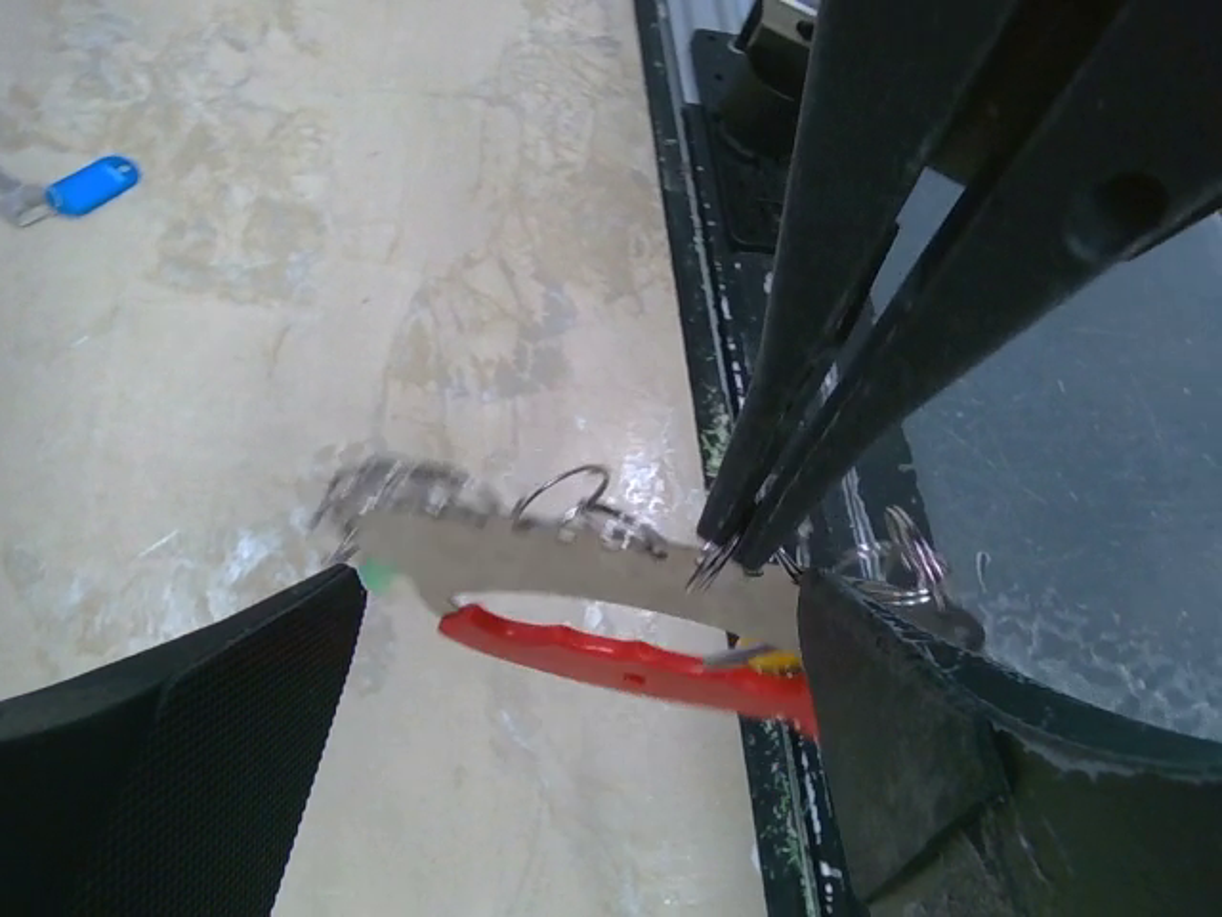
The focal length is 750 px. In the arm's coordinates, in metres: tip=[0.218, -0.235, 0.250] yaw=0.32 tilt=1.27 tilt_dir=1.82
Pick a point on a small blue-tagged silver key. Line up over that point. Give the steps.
Small blue-tagged silver key: at (90, 186)
Where the gripper would land: (490, 716)
Offset right in the image ~ -0.234 m
Offset up in the image ~ 0.261 m
Image right, in the arm's axes = (cos(yaw), sin(yaw)) = (cos(0.32), sin(0.32)) = (0.949, 0.315)
Image up, in the arm's axes = (-sin(yaw), cos(yaw)) = (-0.315, 0.949)
Move = offset right * image right + offset up * image up = -0.234 * (0.949, 0.315) + 0.261 * (-0.315, 0.949) = (-0.304, 0.174) m
Goal = tip + move = (0.218, -0.235) + (-0.304, 0.174) = (-0.086, -0.061) m
Length of the move = sqrt((-0.304)**2 + 0.174**2) = 0.350 m
Lined up before the move (within 0.02 m)? 0.350 >= 0.02, so no
